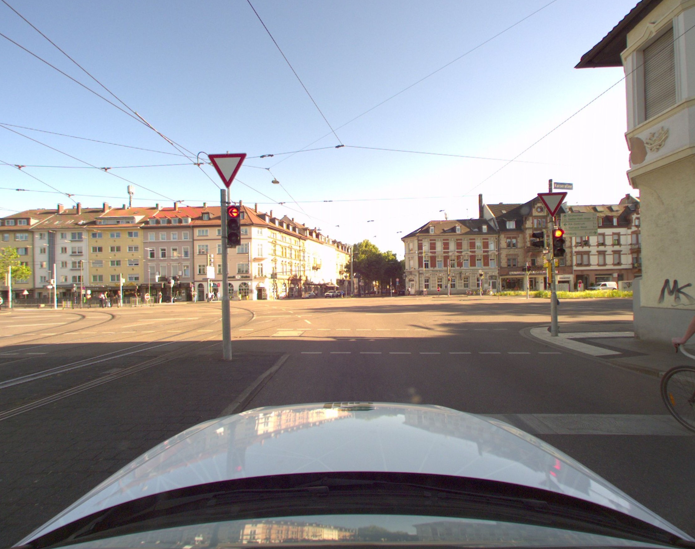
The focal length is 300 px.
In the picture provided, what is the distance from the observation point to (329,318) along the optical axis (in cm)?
1440

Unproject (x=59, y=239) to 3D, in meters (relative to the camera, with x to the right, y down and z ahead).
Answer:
(-55.62, -6.60, 58.40)

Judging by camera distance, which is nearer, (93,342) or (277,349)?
(277,349)

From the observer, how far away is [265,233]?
195ft

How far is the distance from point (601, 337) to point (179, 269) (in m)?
63.4

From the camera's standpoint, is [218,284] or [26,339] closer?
[26,339]

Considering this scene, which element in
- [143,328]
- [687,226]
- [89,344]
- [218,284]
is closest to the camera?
[687,226]

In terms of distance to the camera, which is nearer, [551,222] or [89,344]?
[89,344]

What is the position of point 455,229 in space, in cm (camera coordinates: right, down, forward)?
(2065, -850, 5904)

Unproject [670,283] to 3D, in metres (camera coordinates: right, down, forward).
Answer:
(7.31, 0.22, 6.96)

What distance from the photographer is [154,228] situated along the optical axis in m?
58.1

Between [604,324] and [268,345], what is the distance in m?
11.4

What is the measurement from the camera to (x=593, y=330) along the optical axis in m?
9.28

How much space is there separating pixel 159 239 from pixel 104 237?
10.7m

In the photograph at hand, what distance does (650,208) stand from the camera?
7449 millimetres

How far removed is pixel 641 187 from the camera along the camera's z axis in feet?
25.1

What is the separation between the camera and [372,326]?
1158 cm

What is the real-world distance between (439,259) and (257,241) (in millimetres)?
34897

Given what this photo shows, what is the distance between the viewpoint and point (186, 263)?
2286 inches

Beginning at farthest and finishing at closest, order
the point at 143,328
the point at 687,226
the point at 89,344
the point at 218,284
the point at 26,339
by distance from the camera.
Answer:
the point at 218,284 → the point at 143,328 → the point at 26,339 → the point at 89,344 → the point at 687,226

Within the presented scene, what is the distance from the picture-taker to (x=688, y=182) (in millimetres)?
6511

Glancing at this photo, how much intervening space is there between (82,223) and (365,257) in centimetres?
5692

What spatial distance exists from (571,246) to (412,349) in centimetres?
6485
